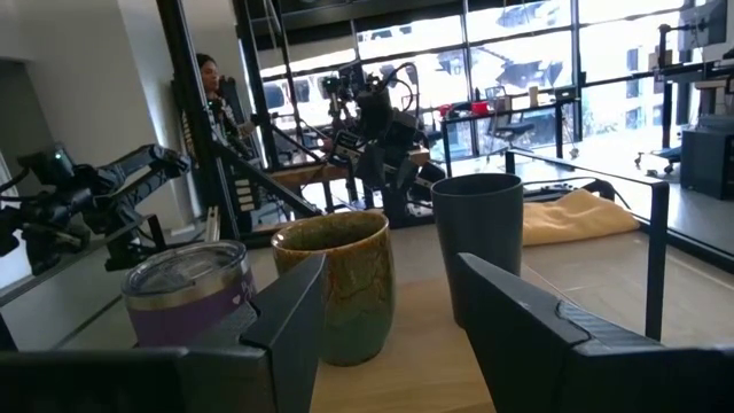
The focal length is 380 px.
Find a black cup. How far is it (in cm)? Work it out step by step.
Location: (477, 200)
Edge pixels: (443, 254), (521, 241)
Size in pixels = √((521 − 443)² + (254 − 241)²) = 79 px
True size ≈ 6.4 cm
Depth = focal length × true size ÷ size in pixels = 380 × 6.4 ÷ 79 = 30.8 cm
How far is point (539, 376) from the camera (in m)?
0.067
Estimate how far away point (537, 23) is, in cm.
469.2
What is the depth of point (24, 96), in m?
3.917
